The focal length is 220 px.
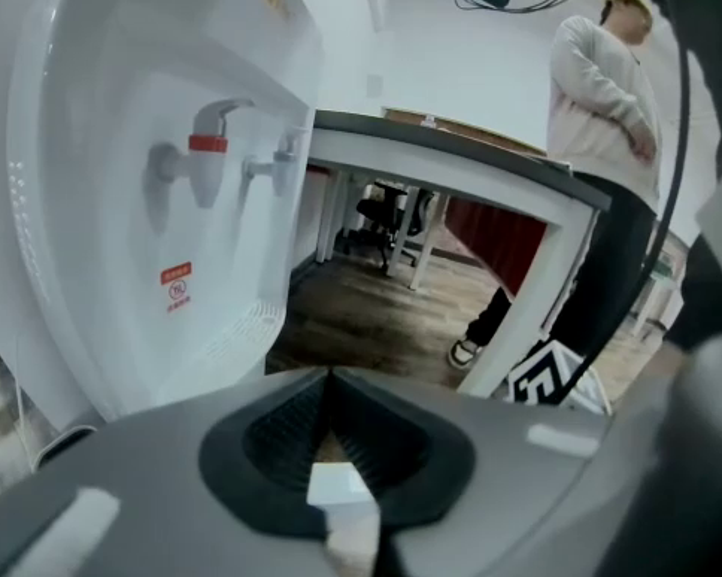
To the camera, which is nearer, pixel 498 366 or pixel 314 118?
pixel 314 118

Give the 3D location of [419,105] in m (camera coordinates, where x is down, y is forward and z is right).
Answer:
(-1.631, 1.657, 0.603)

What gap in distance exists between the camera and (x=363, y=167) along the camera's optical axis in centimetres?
30.3

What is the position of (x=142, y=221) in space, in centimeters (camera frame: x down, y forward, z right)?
(-3.9, 9.9, -13.8)

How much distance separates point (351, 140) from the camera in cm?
28.4

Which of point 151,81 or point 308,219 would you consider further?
point 308,219

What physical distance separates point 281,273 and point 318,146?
20.4 cm

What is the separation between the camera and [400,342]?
1.062m

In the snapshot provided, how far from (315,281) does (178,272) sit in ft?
3.879

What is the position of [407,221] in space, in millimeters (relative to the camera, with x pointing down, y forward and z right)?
(-475, 1583, 347)

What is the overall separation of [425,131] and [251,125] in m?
0.221

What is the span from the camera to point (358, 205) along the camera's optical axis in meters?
1.909

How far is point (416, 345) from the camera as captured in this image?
1.075 metres

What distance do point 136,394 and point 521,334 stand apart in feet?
1.492

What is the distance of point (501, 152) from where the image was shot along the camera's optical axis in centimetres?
25.5

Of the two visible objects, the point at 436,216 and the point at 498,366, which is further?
the point at 436,216

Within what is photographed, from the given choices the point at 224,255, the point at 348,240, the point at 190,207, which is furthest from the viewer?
the point at 348,240

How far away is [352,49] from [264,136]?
5.045 ft

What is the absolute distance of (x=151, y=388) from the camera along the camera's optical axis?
0.138 metres

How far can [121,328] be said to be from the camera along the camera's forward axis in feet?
0.335

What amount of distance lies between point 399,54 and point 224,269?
2469 mm

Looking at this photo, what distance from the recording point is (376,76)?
1.523 metres

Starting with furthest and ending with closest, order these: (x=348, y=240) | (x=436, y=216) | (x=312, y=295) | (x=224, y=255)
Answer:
1. (x=348, y=240)
2. (x=436, y=216)
3. (x=312, y=295)
4. (x=224, y=255)
